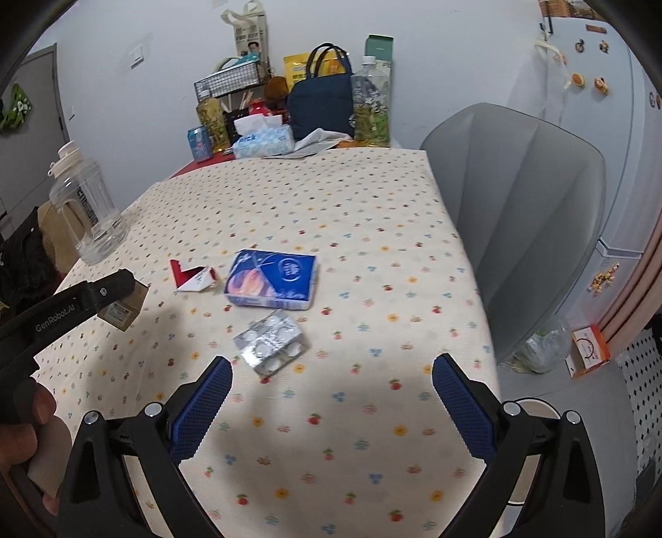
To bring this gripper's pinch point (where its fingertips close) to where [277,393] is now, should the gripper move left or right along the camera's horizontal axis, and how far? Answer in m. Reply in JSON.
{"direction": "left", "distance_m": 0.037}

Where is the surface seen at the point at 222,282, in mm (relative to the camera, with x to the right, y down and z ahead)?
(-109, -2, 239)

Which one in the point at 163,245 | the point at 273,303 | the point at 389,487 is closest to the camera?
the point at 389,487

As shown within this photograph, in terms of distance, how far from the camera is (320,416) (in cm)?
14.5

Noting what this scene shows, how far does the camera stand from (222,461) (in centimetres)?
12.2

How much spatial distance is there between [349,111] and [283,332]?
0.596m

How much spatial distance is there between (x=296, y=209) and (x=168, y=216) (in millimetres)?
253

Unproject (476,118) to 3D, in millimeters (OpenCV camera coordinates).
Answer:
(352, -400, 442)

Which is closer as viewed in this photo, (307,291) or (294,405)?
(294,405)

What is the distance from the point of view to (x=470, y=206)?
527mm

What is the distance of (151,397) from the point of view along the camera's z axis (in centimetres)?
15.2

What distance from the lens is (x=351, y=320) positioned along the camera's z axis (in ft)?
0.644

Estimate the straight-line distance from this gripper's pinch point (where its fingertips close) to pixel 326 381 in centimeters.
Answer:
4.4

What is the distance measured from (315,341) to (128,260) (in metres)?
0.324

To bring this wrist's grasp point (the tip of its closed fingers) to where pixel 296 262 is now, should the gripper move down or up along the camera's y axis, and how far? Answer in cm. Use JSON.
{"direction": "up", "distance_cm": 5.5}

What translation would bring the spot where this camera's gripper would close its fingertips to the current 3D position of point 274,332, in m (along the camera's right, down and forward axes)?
(-0.039, -0.004, 0.036)

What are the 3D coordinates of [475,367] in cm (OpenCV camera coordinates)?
(10.4, 6.1, 15.6)

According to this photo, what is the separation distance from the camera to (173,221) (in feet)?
1.178

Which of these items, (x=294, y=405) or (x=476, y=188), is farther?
(x=476, y=188)

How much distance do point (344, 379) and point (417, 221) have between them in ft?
0.695

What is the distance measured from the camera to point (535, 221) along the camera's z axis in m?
0.370

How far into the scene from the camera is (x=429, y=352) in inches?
6.68

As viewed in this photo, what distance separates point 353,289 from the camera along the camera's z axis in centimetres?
21.9

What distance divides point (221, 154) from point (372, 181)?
56.2 centimetres

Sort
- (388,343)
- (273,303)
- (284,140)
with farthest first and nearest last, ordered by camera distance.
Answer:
(284,140), (273,303), (388,343)

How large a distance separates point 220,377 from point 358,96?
590mm

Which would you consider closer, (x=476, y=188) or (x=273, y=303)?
(x=273, y=303)
